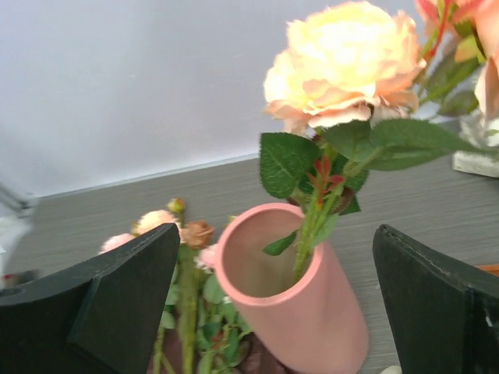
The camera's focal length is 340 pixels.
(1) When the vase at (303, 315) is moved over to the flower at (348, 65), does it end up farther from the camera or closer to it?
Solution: closer
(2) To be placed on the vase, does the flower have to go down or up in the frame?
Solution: down
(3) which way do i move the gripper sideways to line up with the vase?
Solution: right
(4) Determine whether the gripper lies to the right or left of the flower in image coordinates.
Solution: left
